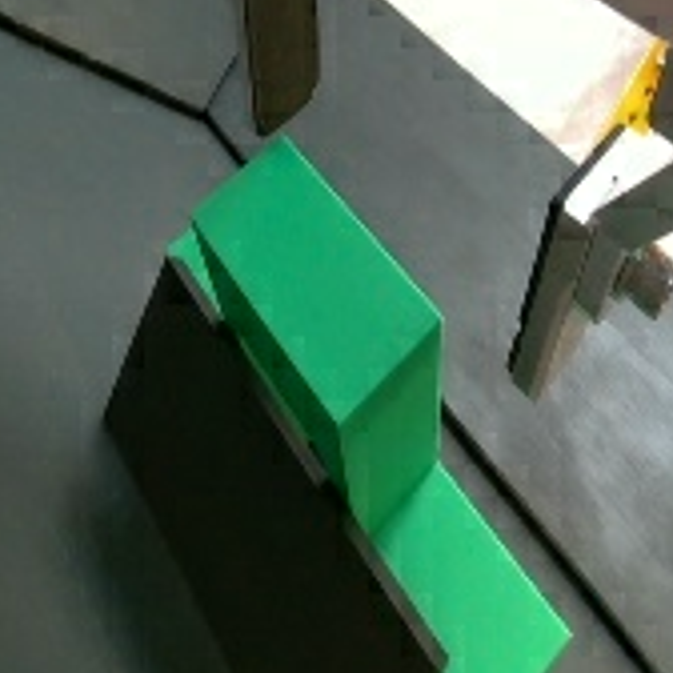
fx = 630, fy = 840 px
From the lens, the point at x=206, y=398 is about 18.0 cm away.
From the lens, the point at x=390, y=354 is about 13.5 cm away.
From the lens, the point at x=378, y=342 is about 13.6 cm away.
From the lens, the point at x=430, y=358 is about 14.3 cm away.
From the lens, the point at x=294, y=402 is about 15.5 cm away.
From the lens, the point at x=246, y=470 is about 17.0 cm away.
